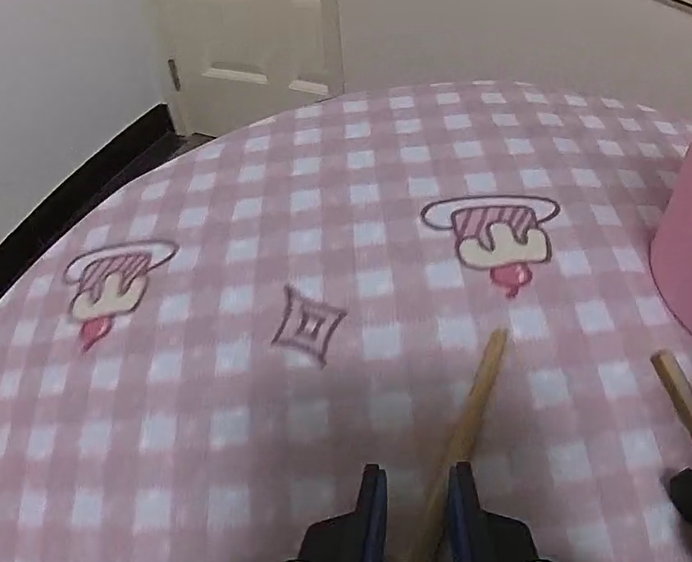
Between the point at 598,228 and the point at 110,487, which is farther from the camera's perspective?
the point at 598,228

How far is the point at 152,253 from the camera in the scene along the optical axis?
197mm

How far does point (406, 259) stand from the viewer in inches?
7.04

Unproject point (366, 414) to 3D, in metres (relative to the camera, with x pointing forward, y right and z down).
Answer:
(0.142, 0.006, 0.038)

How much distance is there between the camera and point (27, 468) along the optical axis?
0.458 feet

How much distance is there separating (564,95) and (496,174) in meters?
0.094

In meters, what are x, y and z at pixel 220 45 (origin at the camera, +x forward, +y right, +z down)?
(1.253, -0.355, -0.645)

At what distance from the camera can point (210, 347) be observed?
0.163 m

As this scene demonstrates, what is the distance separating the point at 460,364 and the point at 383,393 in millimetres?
25

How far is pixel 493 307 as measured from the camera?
0.162 m

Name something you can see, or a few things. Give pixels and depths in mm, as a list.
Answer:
- checked tabletop (217, 306): 174 mm

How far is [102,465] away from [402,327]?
0.106 m

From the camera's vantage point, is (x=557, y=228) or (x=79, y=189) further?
(x=79, y=189)

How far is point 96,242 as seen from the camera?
0.208 m

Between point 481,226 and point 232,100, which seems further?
point 232,100

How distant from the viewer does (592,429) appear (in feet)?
0.425

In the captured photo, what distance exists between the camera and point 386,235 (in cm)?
18.8
